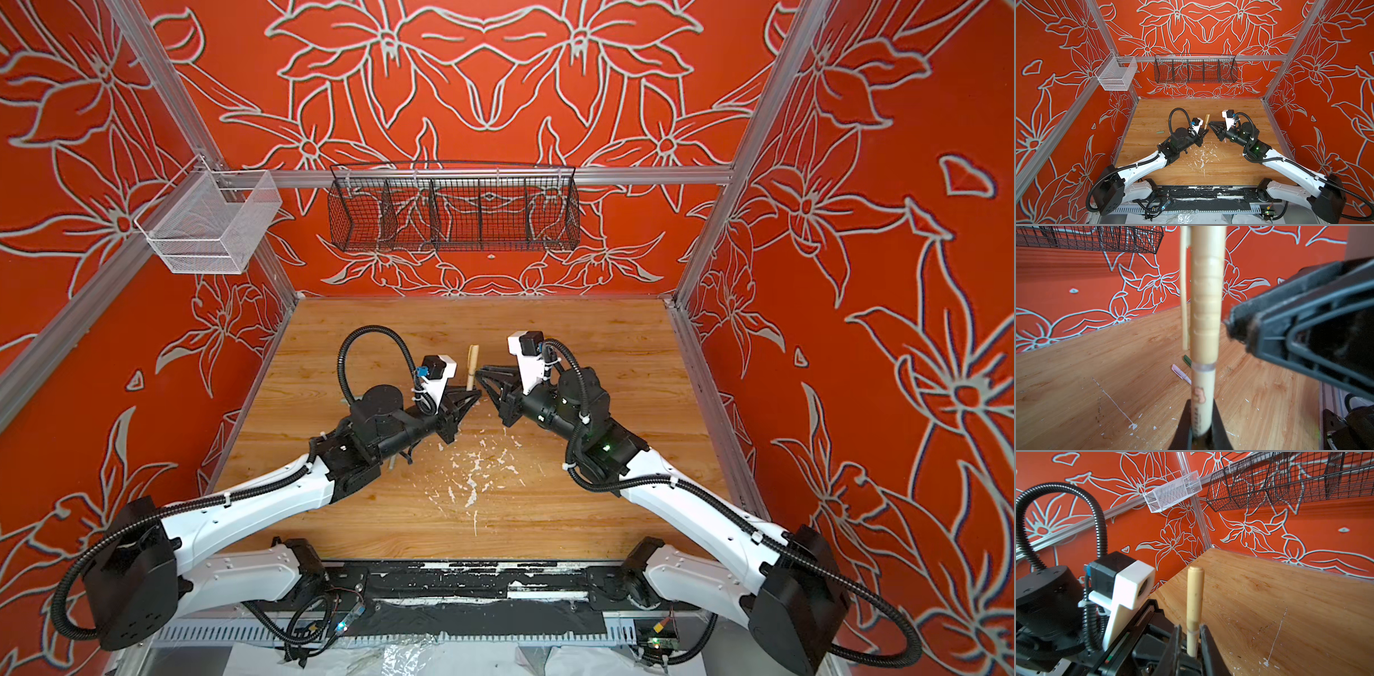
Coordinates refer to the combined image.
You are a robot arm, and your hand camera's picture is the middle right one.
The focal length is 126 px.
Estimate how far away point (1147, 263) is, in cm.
52.8
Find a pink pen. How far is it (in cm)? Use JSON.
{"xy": [1180, 373], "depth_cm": 38.6}
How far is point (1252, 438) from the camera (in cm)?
29.8
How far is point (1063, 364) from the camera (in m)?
0.349
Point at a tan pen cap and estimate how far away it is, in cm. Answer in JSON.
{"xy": [1205, 303], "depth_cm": 4.8}
